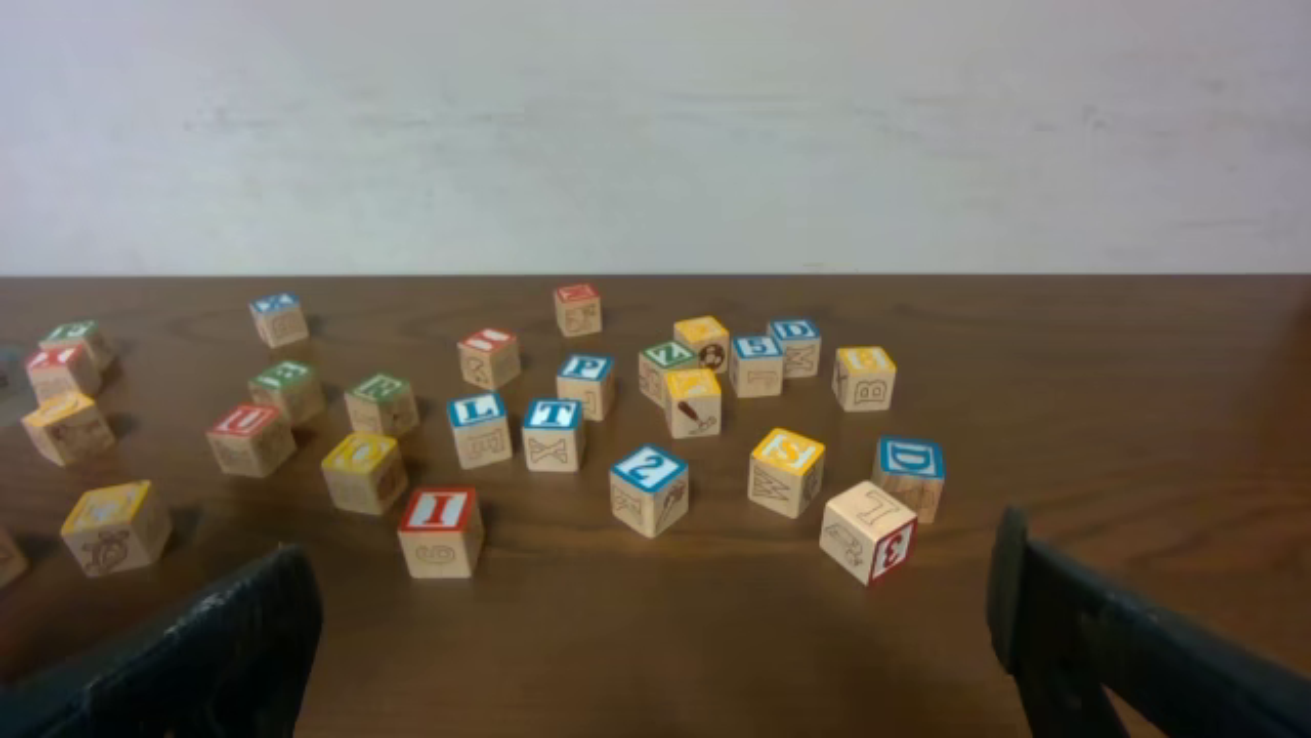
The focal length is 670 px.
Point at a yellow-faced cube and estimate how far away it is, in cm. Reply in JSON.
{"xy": [115, 531], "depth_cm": 31.0}
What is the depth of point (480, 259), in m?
0.628
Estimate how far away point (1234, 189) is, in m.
0.573
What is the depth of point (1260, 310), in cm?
54.8
